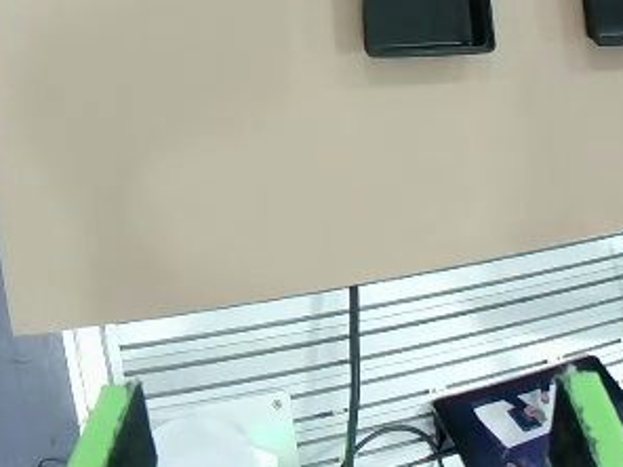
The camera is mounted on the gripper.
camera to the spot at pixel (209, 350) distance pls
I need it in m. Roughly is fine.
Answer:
about 0.83 meters
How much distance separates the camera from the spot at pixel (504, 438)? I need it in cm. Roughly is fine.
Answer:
about 86 centimeters
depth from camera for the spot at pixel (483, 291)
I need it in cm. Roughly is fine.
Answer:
about 92 centimeters
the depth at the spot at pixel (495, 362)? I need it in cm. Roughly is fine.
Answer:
about 94 centimeters
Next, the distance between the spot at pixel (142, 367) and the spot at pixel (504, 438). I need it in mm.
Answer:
about 428 millimeters
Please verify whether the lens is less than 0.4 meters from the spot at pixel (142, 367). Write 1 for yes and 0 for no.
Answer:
0
